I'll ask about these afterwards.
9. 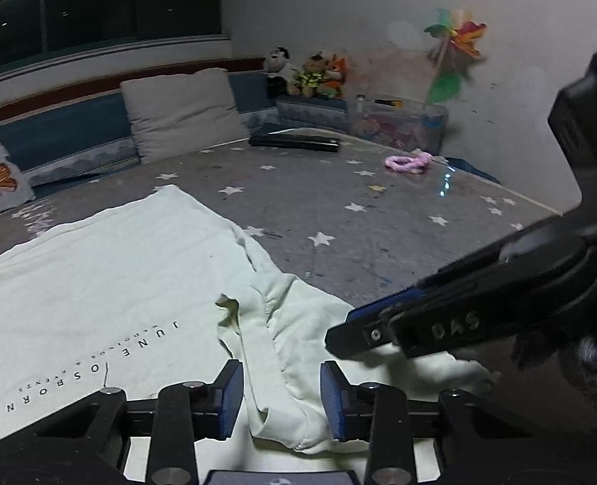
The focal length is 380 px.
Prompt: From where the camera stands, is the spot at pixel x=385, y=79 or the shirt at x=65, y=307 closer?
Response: The shirt at x=65, y=307 is the nearer one.

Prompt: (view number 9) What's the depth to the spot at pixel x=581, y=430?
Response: It's about 16 centimetres away.

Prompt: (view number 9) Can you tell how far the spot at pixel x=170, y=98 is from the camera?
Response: I'd say 170 centimetres.

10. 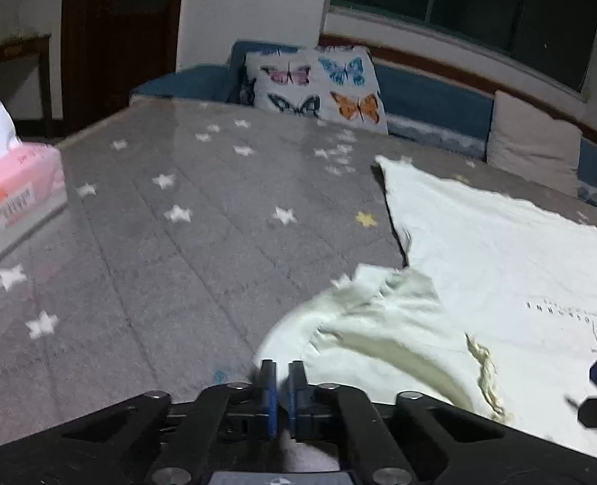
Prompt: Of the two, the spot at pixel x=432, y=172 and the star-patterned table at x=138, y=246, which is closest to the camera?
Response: The star-patterned table at x=138, y=246 is the nearer one.

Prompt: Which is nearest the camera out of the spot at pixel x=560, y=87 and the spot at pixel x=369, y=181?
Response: The spot at pixel x=369, y=181, I think.

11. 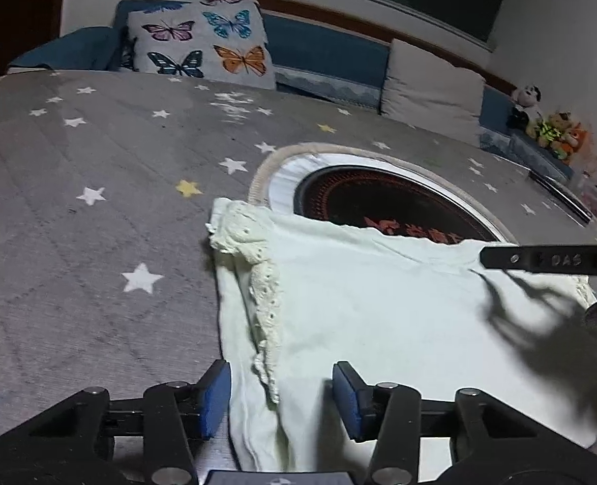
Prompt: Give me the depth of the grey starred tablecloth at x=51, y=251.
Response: I'd say 20 centimetres.

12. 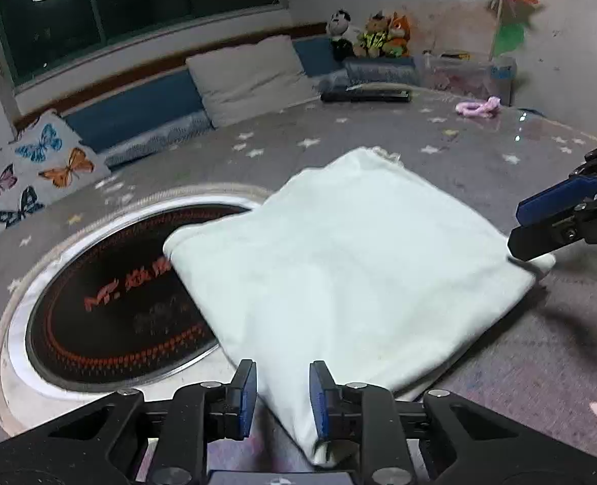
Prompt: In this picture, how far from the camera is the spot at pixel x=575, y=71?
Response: Somewhere near 108 centimetres.

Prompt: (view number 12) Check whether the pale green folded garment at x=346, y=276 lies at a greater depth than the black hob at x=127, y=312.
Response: No.

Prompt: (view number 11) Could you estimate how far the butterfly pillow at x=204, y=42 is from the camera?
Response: The camera is 138 centimetres from the butterfly pillow at x=204, y=42.

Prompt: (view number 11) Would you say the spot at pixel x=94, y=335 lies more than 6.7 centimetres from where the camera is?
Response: Yes.

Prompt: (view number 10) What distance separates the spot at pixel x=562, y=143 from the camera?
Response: 161 centimetres, roughly.

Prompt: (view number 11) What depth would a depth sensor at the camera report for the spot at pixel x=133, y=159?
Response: Maybe 30 centimetres.

